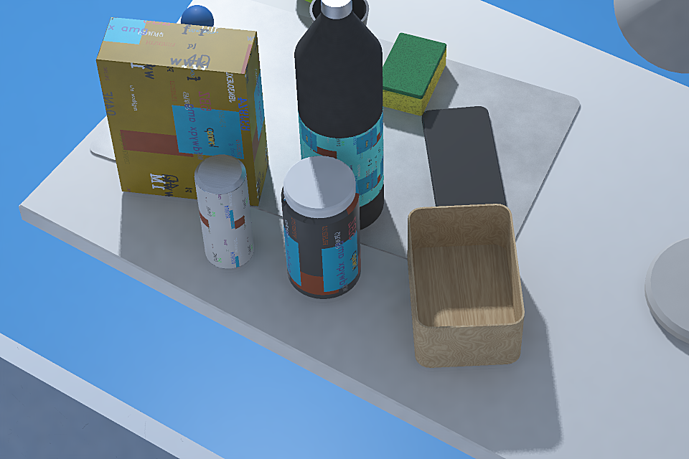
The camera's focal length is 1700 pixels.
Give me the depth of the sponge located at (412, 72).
About 1.95 m

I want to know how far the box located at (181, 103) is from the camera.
About 1.76 m

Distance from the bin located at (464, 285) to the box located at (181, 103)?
About 0.35 m

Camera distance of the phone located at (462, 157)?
About 1.90 m

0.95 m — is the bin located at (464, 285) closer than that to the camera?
No

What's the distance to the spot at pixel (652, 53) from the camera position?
About 1.58 m

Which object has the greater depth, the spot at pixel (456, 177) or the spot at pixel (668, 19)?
The spot at pixel (456, 177)

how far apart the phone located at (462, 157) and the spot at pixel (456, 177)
About 0.03 m

